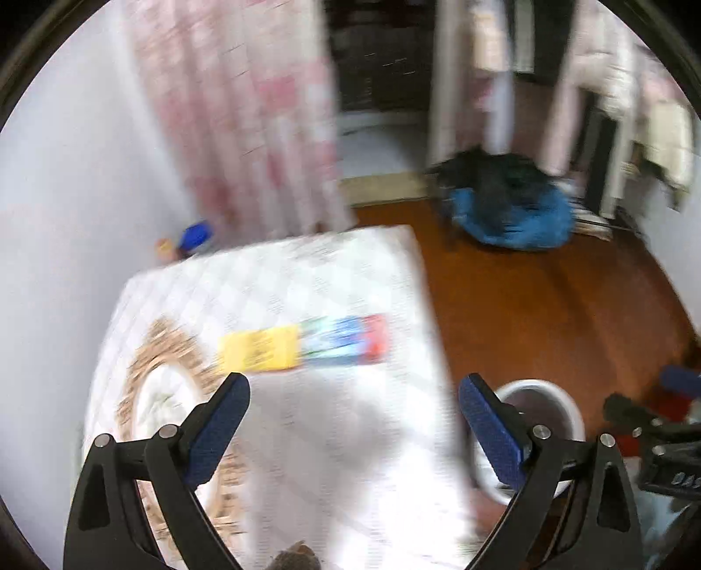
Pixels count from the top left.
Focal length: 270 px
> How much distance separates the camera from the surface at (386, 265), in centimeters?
39.1 centimeters
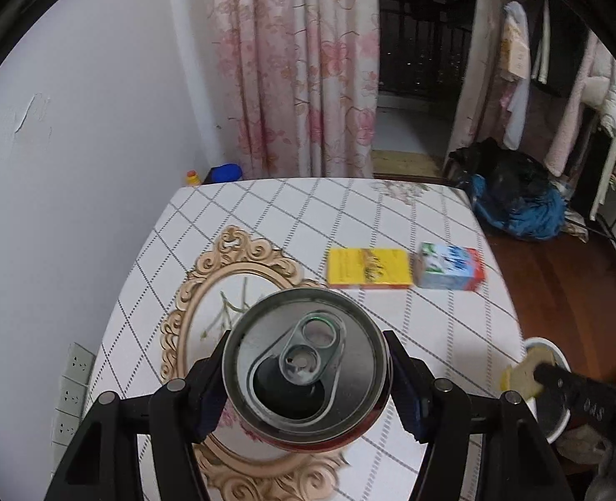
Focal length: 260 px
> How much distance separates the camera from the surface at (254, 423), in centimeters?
6.5 centimeters
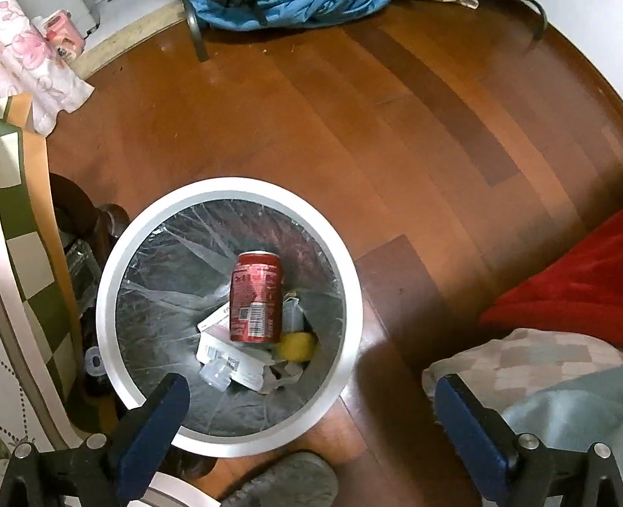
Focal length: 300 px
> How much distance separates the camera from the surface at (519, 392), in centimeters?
15.1 centimeters
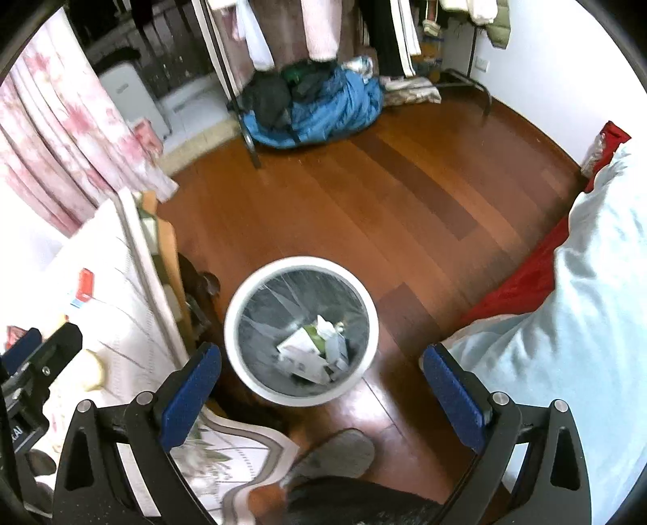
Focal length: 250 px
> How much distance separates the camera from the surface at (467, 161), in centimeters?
83.0 centimeters
